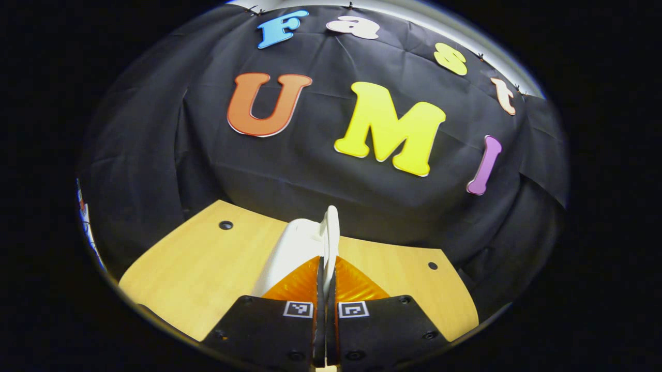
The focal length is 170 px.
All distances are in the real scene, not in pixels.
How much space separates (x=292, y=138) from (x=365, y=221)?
440mm

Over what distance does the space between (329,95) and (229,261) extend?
0.65 meters

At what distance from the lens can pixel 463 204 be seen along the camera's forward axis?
22.29 inches

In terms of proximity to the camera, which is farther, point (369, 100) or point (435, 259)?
point (435, 259)

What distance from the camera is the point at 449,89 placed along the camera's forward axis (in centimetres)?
39.2

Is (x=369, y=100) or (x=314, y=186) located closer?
(x=369, y=100)

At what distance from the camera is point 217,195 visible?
2.043 feet

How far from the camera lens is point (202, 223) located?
44.9 cm

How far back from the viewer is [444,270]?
1.740ft

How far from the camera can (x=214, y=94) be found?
442 millimetres

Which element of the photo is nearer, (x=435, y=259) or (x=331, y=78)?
(x=331, y=78)

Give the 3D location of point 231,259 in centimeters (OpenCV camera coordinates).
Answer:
(-27.9, 22.6, 36.8)

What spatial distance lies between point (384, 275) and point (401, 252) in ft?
0.62

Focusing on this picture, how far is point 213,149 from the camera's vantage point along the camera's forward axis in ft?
1.76

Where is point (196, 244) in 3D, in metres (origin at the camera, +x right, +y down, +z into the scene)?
(-0.402, 0.189, 0.350)

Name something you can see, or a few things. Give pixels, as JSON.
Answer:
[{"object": "suitcase lid", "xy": [305, 243]}, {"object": "wooden table", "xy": [196, 268]}]

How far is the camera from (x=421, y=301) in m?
0.36

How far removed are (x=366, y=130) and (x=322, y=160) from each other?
185mm
